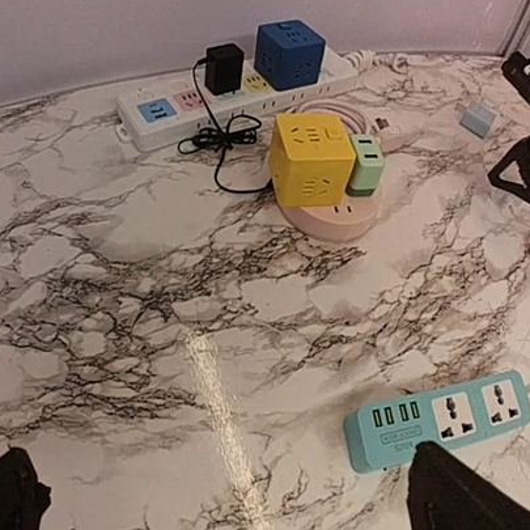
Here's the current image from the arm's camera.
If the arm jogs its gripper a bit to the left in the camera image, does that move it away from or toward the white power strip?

Toward.

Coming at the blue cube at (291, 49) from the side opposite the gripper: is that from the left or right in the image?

Right.

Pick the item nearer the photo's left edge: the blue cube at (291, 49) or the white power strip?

The white power strip.

